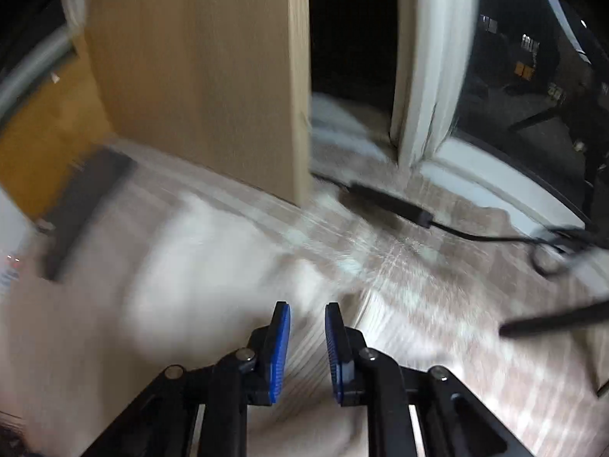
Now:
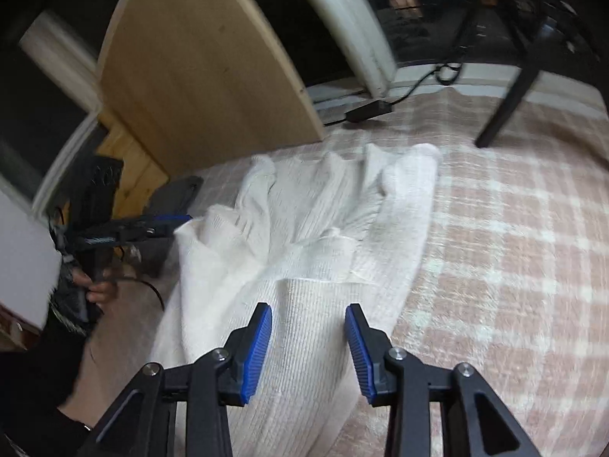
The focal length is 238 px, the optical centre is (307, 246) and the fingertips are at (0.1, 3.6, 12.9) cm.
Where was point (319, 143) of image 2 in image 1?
[293, 206]
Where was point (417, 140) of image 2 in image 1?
[436, 292]
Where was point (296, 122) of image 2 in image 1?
[272, 168]
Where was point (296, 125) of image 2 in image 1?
[269, 171]
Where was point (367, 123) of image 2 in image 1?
[377, 215]
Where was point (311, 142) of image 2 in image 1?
[281, 197]
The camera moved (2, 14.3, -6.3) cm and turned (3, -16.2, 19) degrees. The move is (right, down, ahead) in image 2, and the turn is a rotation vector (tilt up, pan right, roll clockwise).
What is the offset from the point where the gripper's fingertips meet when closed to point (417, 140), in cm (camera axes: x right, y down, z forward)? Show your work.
Match in image 1: (436, 292)
Lens distortion: too large to triangulate
Depth by eye: about 21.5 cm
Right of the camera: about 11.7 cm
Down from the camera: about -11.3 cm
Offset = (right, down, depth) - fingertips = (11.7, -11.3, 21.5) - (0.1, 3.6, 12.9) = (11.6, -14.9, 8.6) cm
Between the fingers? no
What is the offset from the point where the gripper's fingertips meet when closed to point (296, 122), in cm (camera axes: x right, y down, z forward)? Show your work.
Match in image 1: (272, 168)
Lens distortion: too large to triangulate
Depth by eye: about 29.4 cm
Right of the camera: about -1.4 cm
Down from the camera: about -17.1 cm
Offset = (right, down, depth) - fingertips = (-1.4, -17.1, 29.4) - (0.1, 3.6, 12.9) = (-1.5, -20.7, 16.5) cm
Between the fingers? no
